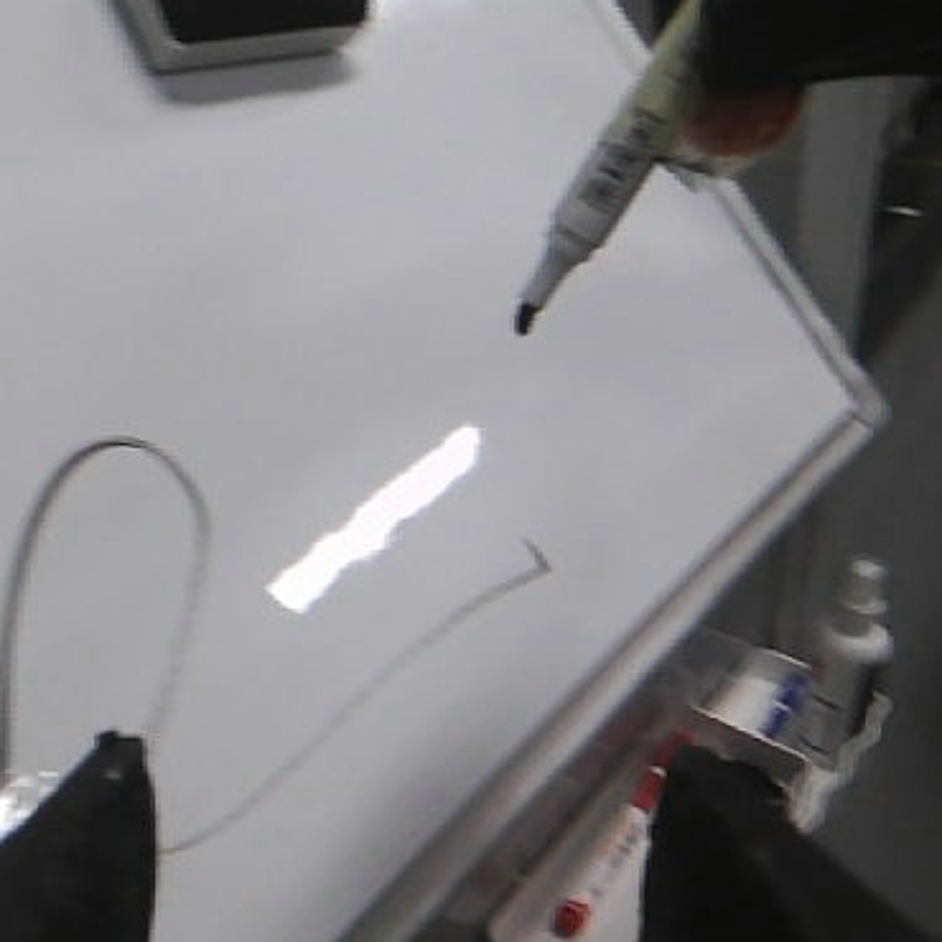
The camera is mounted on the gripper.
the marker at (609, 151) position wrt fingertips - 0.05m to the right / 0.04m up / 0.19m forward
